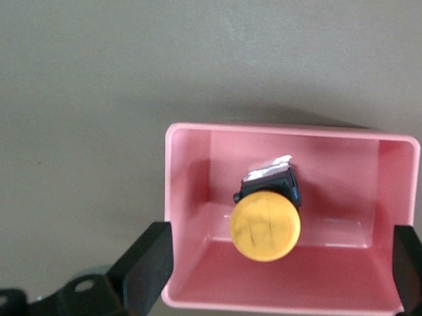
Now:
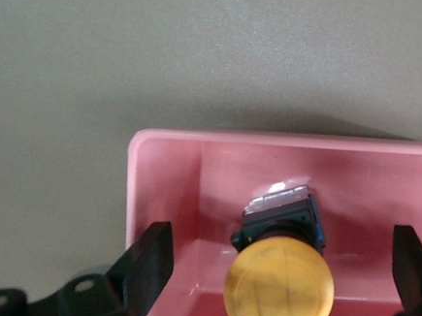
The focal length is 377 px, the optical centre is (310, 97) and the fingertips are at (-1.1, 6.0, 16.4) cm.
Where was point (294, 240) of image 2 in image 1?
[275, 193]
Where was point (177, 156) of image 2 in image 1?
[194, 140]
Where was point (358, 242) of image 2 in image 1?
[326, 204]
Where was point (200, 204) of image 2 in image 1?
[210, 175]
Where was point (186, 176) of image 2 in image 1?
[201, 155]
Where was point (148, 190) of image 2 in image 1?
[178, 165]
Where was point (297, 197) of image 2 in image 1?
[280, 170]
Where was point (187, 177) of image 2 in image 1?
[202, 156]
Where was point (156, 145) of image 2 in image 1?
[182, 133]
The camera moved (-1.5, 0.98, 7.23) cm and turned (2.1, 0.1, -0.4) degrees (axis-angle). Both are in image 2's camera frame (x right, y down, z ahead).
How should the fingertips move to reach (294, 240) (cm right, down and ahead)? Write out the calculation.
Same point in image 1: (275, 193)
Lens distortion: small
Corrected for the turn = (275, 193) rotated by (-2.1, -0.1, 0.4) degrees = (273, 208)
Disparity in y = 208 - 240 = -32 px
Pixels from centre = 208 - 97 = 111 px
Depth = (focal length * move down - pixels from centre * move ahead) / disparity = (377 * 0.98 - 111 * 7.23) / (-32) = (369.46 - 802.53) / (-32) = -433.07 / (-32) = 13.5 cm
Right of the camera = (x - centre x) * depth / focal length = (294 - 310) * 13.5 / 377 = -0.6 cm
Down from the camera = (y - centre y) * depth / focal length = (240 - 97) * 13.5 / 377 = 5.1 cm
From the fingertips = (right, down, depth) - fingertips = (-0.6, 5.1, 13.5) - (-1.1, 6.0, 16.4) = (0.5, -0.9, -2.9) cm
Is that point where the fingertips would close? maybe
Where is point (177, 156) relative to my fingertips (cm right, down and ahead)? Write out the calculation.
Same point in image 1: (194, 140)
Lens distortion: small, but the point shifts too little to triangulate reliably
Depth by eye ≈ 17.1 cm
Right of the camera = (x - centre x) * depth / focal length = (177 - 310) * 17.1 / 377 = -6.0 cm
Down from the camera = (y - centre y) * depth / focal length = (156 - 97) * 17.1 / 377 = 2.7 cm
From the fingertips = (right, down, depth) - fingertips = (-6.0, 2.7, 17.1) - (-1.1, 6.0, 16.4) = (-4.9, -3.3, 0.7) cm
Is that point where the fingertips would close? no
